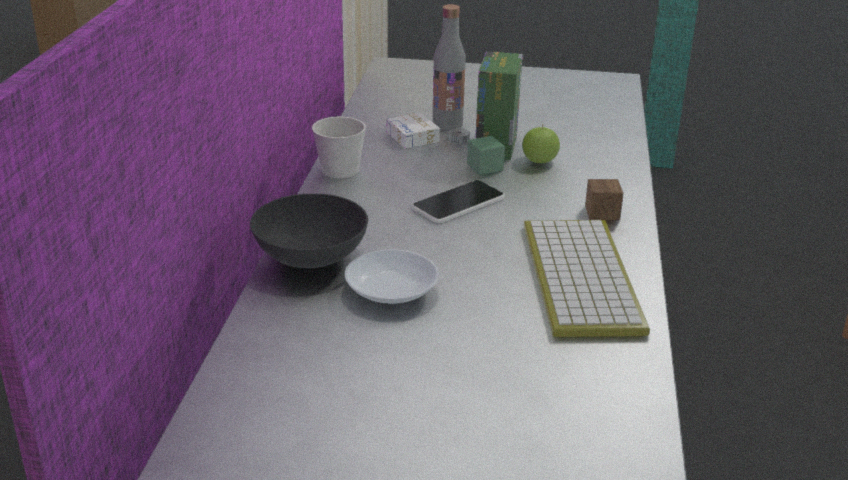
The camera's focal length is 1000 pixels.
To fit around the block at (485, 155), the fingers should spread 0.2 feet.
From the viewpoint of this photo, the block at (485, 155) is 5.7 feet away.
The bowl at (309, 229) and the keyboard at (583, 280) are 1.4 feet apart.
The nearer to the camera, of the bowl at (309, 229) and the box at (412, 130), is the bowl.
